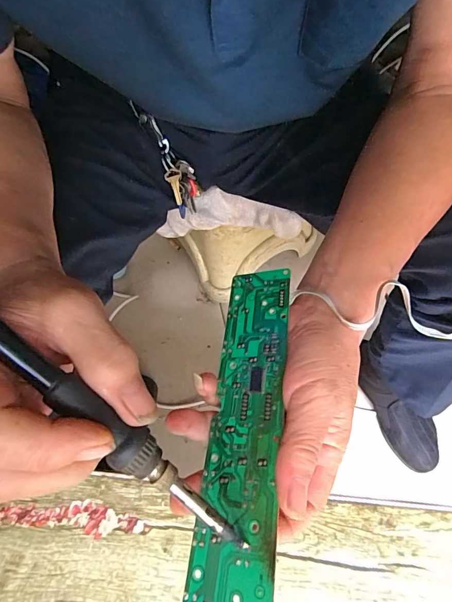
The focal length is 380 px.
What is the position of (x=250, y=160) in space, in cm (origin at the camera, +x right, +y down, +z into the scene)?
(3.3, -18.3, 48.0)

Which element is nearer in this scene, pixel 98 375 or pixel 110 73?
pixel 98 375

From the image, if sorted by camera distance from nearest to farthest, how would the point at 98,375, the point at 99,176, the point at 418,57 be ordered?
1. the point at 98,375
2. the point at 418,57
3. the point at 99,176

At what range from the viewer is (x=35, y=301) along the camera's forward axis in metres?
0.18

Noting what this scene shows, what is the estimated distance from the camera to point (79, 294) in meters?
0.18

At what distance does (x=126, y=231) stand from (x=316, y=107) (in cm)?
24.0

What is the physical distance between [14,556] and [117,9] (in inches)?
15.18

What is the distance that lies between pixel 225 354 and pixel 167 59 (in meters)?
0.24

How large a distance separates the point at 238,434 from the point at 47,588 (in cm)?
17.2

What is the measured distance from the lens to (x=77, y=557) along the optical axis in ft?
0.88

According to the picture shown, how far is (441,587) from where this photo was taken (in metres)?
0.26

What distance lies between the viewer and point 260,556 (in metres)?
0.19

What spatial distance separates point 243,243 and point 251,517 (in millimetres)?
544

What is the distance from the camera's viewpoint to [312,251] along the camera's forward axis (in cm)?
87.2

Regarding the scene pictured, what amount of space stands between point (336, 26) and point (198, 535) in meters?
0.35

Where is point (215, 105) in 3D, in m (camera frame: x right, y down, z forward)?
(-0.010, -0.181, 0.343)

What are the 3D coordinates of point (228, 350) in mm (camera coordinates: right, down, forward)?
(2, 34, 263)

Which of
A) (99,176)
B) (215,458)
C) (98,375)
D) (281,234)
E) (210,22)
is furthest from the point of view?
(281,234)

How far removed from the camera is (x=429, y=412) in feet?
1.88

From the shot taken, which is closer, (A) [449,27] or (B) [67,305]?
(B) [67,305]

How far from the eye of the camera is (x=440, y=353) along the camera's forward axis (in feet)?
1.47

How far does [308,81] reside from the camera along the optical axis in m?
0.34

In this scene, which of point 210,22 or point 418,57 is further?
point 418,57
